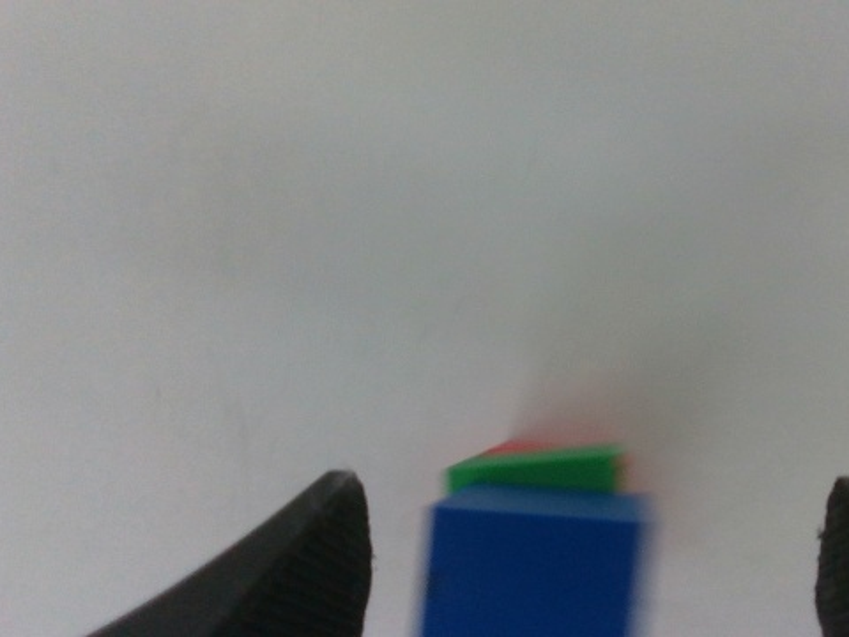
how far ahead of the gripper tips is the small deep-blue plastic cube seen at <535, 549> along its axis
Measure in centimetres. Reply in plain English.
In the pointing direction, the distance still to close between the jaws and the small deep-blue plastic cube seen at <535, 549> is 7.3 centimetres.
